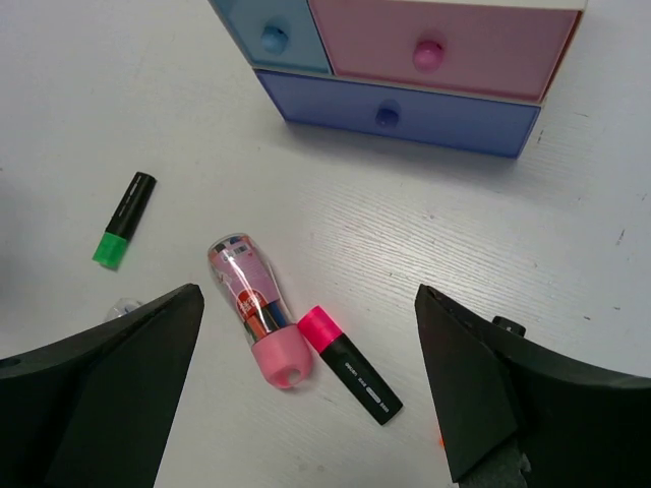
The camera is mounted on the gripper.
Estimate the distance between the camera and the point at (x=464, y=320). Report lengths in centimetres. 10.8 centimeters
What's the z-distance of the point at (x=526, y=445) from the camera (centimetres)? 7.1 centimeters
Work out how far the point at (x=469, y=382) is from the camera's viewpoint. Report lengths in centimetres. 9.9 centimeters
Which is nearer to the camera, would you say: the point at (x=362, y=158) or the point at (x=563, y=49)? The point at (x=563, y=49)
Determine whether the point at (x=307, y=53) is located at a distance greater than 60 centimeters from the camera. No
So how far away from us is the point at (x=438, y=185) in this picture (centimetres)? 35.1 centimeters
